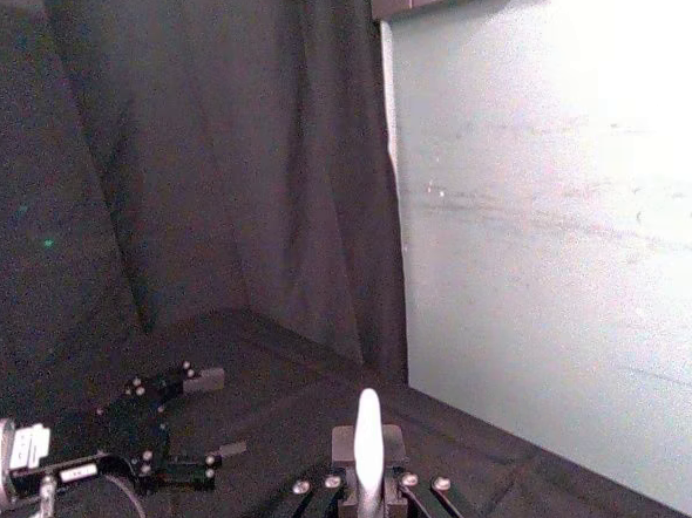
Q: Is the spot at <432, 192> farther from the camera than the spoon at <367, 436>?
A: yes
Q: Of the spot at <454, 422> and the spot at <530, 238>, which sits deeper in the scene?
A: spot at <530, 238>
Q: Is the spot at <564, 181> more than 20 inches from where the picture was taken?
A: yes
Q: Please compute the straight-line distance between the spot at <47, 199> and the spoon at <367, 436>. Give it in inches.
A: 26.8
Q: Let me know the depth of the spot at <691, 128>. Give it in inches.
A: 21.5
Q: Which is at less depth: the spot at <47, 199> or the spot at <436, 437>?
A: spot at <436, 437>
